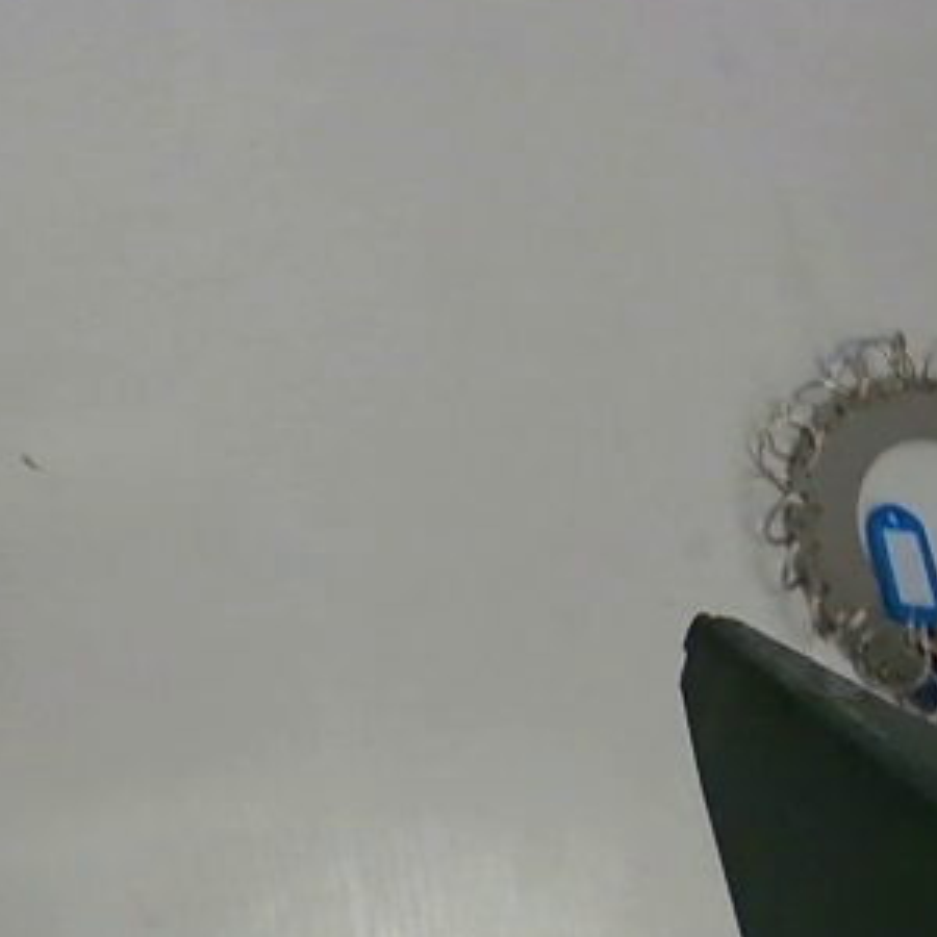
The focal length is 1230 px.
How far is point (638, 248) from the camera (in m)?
0.46
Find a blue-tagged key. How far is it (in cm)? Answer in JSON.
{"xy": [897, 538], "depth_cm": 43.6}
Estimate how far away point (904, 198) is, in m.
0.50
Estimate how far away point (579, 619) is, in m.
0.40
